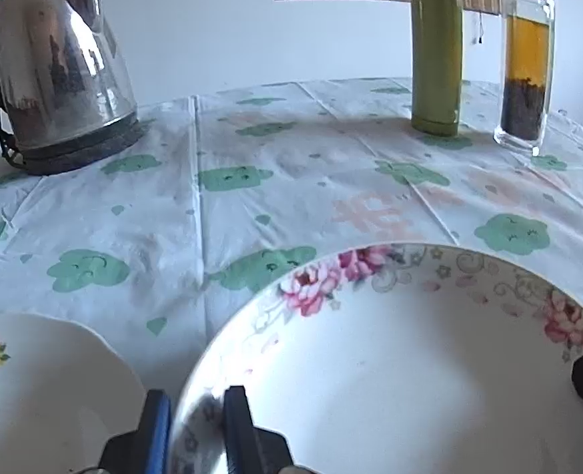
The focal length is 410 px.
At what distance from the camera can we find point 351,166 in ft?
1.173

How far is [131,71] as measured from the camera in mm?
1502

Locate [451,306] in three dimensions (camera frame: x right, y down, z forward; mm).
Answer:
(74, 29, 174)

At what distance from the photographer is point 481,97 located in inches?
24.32

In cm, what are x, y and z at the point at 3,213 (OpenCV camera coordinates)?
(-27.9, -3.3, 33.0)

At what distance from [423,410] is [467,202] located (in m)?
0.205

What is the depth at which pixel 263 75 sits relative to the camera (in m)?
1.657

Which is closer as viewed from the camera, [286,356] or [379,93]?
[286,356]

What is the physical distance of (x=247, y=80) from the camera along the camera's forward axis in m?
1.654

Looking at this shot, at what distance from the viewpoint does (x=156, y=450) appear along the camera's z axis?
0.080 metres

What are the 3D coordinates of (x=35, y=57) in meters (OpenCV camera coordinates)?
(-0.264, -0.212, 0.355)

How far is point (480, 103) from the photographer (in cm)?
57.8

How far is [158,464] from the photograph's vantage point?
76 millimetres

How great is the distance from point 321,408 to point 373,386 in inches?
0.98

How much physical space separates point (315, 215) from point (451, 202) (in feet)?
0.370

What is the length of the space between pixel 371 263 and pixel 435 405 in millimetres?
66

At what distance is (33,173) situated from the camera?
0.403 m

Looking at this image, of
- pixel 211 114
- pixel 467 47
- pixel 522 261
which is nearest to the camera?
pixel 522 261

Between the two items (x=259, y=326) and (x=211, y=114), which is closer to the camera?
(x=259, y=326)

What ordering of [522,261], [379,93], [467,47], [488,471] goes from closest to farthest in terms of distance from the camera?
[488,471], [522,261], [379,93], [467,47]

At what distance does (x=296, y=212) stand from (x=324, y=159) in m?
0.098

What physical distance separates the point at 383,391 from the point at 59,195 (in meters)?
0.339
